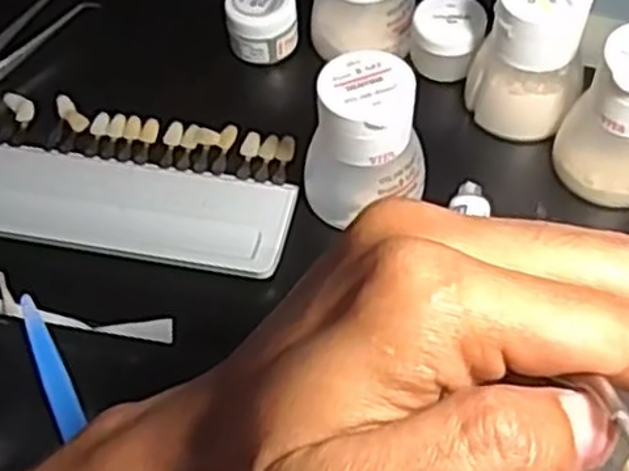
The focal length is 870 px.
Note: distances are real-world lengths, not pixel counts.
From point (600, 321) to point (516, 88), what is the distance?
22.7 cm

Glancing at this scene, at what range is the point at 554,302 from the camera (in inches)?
6.61

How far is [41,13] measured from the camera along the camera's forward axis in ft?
1.45

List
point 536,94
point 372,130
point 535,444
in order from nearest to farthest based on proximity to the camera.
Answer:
point 535,444 → point 372,130 → point 536,94

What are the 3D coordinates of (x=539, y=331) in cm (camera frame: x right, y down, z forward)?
(4.3, 1.8, 16.6)

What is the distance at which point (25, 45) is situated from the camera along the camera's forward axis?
432 millimetres

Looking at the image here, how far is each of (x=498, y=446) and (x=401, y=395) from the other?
21mm

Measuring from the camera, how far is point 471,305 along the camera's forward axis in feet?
0.54

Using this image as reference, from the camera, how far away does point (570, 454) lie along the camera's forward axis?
0.534ft

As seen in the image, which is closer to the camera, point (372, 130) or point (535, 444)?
point (535, 444)

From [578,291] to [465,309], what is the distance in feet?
0.08

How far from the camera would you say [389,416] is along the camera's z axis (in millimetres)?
164

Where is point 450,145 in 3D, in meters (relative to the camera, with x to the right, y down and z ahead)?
(0.068, -0.045, 0.444)

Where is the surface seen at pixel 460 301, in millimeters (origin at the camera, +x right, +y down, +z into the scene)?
(27, 12, 164)

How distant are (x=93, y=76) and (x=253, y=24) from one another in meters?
0.09

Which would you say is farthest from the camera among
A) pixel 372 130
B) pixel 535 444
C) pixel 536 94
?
pixel 536 94

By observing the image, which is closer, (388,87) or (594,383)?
(594,383)

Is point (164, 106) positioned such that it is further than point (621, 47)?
Yes

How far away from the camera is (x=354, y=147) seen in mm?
333

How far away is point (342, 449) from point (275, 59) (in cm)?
29.1

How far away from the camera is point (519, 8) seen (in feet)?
1.16

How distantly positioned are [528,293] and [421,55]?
0.869 feet

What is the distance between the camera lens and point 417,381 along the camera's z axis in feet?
0.54
